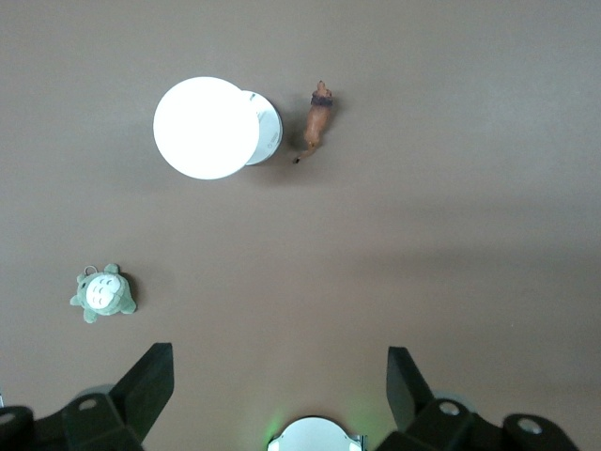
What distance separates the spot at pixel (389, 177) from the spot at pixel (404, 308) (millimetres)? I get 244 millimetres.
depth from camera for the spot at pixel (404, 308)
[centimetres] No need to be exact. Maybe 67 centimetres.
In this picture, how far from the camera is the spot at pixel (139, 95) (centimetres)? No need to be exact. 62 centimetres, roughly.
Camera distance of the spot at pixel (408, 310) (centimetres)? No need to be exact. That's 67 centimetres.
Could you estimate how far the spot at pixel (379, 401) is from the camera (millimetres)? About 714 millimetres.
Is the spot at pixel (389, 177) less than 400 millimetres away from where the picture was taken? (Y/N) N
